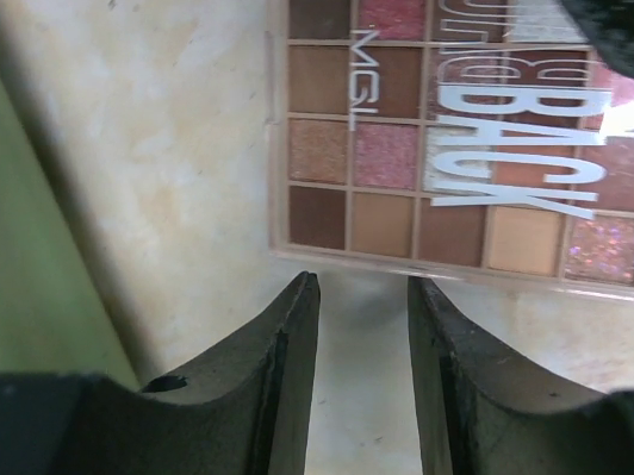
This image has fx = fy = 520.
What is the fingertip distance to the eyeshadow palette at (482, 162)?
4.9 cm away.
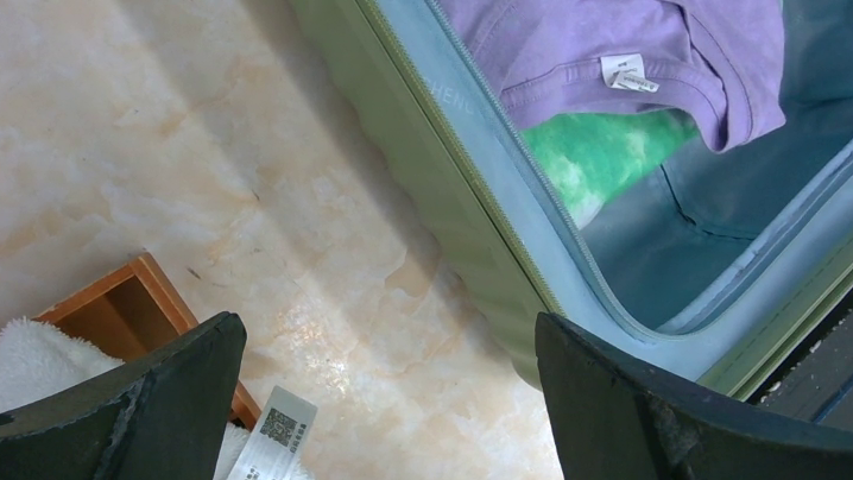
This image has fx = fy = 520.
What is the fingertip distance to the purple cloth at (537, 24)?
20.5 cm away.
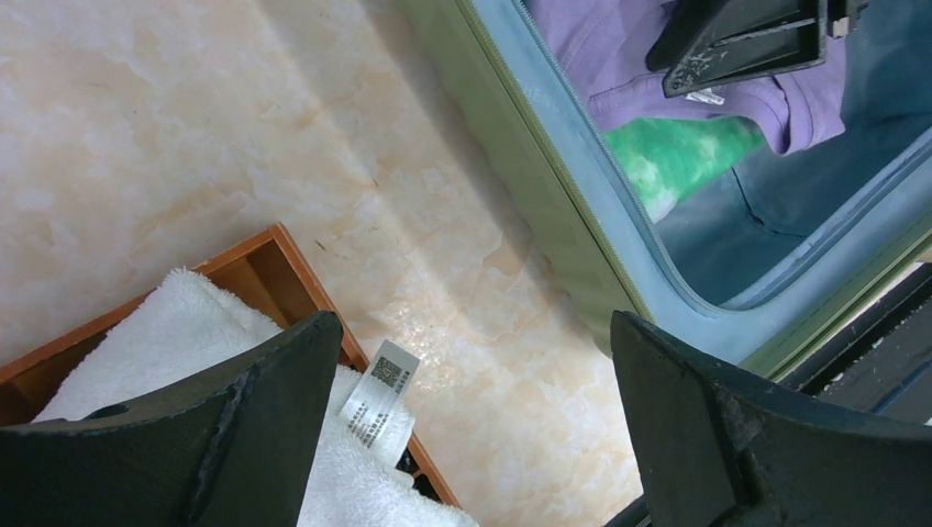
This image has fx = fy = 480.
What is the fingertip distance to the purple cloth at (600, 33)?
22.8 cm away.
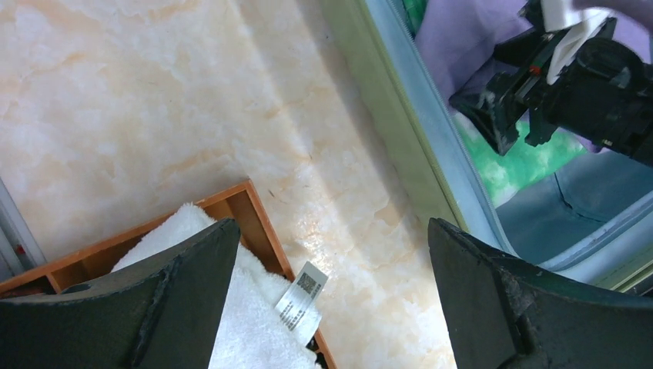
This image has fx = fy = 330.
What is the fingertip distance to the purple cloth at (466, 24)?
24.1 cm away.
